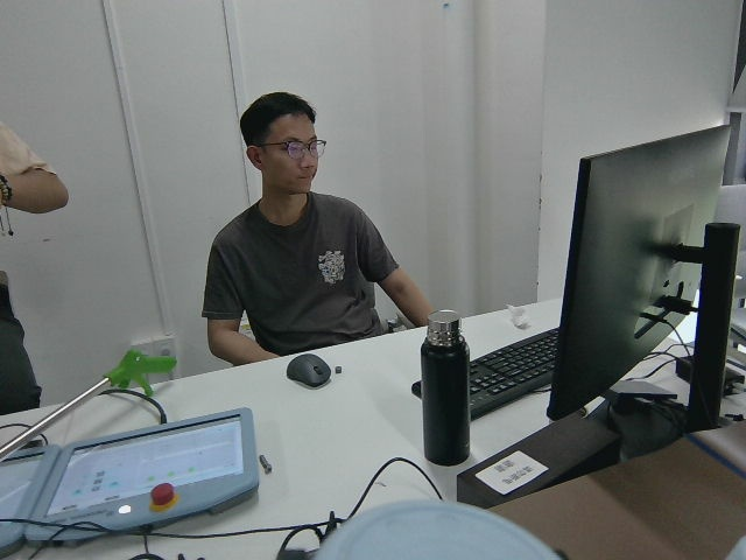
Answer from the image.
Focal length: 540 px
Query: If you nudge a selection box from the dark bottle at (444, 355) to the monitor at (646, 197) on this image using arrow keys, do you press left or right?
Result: right
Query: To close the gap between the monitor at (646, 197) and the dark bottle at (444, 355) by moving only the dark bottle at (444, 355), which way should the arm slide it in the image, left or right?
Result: right
